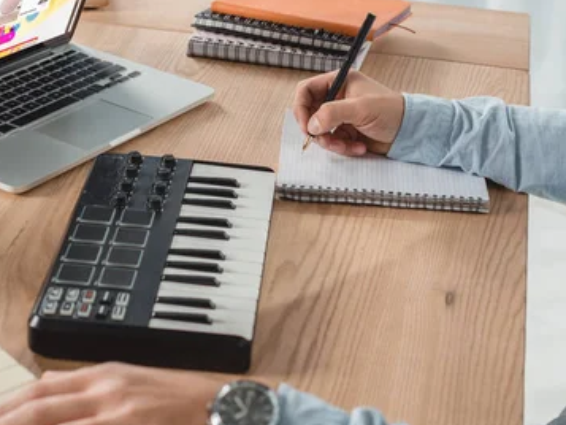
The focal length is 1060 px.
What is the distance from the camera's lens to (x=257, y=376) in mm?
882

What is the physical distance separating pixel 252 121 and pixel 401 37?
0.36m

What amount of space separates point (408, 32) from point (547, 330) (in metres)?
0.95

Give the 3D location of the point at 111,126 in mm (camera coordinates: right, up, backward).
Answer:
(-199, 100, -1228)

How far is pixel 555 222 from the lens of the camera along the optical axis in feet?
8.65

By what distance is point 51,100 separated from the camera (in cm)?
126

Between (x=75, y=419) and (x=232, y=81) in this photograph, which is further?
(x=232, y=81)

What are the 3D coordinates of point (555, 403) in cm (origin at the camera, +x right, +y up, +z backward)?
(53, -37, -208)

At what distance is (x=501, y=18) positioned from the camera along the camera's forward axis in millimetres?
1649

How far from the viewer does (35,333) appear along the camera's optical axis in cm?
86

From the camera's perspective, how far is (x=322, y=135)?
48.1 inches

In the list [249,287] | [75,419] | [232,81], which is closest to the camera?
[75,419]

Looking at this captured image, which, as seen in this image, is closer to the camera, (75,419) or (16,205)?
(75,419)

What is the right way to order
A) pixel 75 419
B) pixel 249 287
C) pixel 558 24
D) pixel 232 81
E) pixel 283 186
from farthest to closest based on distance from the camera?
pixel 558 24
pixel 232 81
pixel 283 186
pixel 249 287
pixel 75 419

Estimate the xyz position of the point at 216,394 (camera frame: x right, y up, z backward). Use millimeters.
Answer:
(-49, -133, -772)

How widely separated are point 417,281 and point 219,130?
1.19 ft

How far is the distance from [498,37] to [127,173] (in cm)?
74

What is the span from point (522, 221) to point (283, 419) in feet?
1.60

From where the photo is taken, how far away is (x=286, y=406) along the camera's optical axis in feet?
2.51

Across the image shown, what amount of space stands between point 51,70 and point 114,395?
68 cm

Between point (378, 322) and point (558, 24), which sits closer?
point (378, 322)

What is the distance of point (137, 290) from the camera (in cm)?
90

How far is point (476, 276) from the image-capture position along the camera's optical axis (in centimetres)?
103
